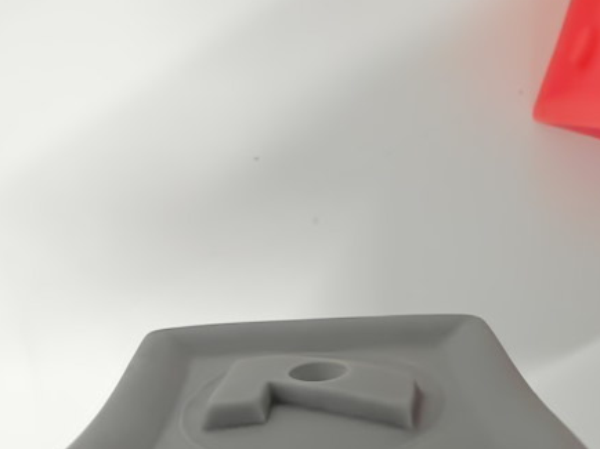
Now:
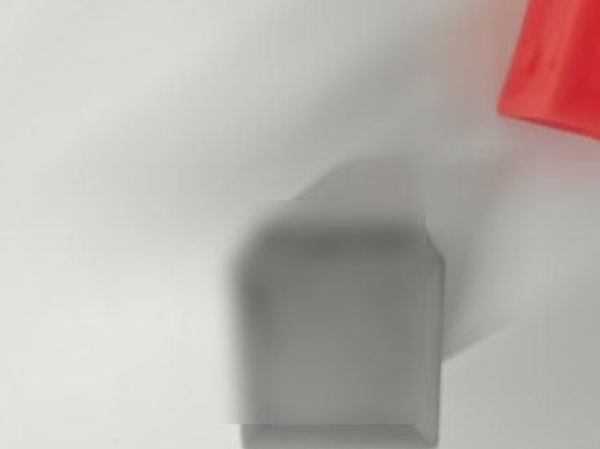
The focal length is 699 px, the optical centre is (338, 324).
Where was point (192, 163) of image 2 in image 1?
[138, 176]
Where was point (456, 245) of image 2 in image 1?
[475, 285]
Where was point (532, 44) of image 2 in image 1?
[587, 30]
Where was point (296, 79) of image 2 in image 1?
[273, 70]
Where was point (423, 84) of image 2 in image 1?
[438, 80]
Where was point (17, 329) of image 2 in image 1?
out of view
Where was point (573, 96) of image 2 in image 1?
out of view
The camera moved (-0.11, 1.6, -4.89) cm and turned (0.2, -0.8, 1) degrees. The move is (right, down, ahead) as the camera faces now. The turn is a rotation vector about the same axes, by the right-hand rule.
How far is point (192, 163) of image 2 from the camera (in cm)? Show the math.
Match in image 1: (138, 176)
Lens distortion: small
Corrected for the turn = (138, 176) rotated by (-0.2, 0.8, -1) degrees = (146, 183)
Parallax in x = 146 - 192 = -46 px
Pixels from centre = 146 - 338 = -192 px
Depth = (focal length * move right - pixels from centre * move ahead) / parallax = (699 * (-0.11) - (-192) * (-4.89)) / (-46) = (-76.89 - 938.88) / (-46) = -1015.77 / (-46) = 22.1 cm
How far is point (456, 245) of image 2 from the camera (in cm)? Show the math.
Match in image 1: (475, 285)
Lens distortion: small
Corrected for the turn = (475, 285) rotated by (-0.2, 0.8, -1) degrees = (484, 285)
Parallax in y = 285 - 245 = 40 px
Pixels from centre = 285 - 324 = -39 px
Depth = (focal length * move down - pixels from centre * move ahead) / parallax = (699 * 1.6 - (-39) * (-4.89)) / 40 = (1118.4 - 190.71) / 40 = 927.69 / 40 = 23.2 cm
